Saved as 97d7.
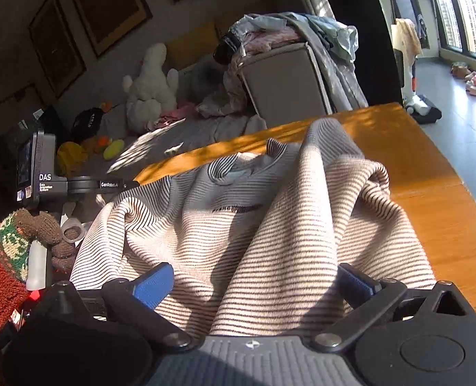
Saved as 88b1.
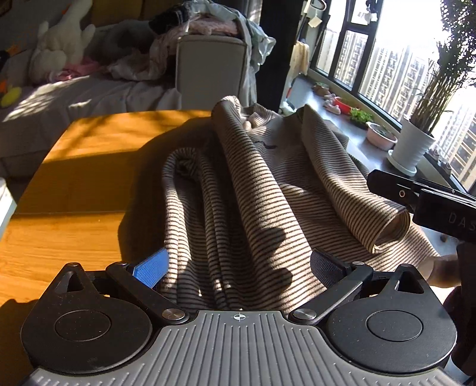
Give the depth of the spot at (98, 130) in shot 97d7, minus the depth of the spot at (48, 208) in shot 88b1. 1743 mm.
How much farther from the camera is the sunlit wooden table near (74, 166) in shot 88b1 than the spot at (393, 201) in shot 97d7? 51 mm.
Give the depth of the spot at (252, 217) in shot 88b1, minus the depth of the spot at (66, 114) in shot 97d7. -2115 mm.
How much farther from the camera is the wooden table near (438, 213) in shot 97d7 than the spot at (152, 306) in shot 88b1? 111 mm.
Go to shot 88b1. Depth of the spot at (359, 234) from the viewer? Approximately 205 mm.
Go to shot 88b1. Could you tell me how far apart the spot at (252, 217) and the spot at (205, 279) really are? Approximately 64 mm.
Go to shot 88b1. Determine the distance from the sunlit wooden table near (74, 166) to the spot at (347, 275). Approximately 348 mm.
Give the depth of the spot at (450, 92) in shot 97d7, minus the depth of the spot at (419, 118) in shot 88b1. 313 mm.
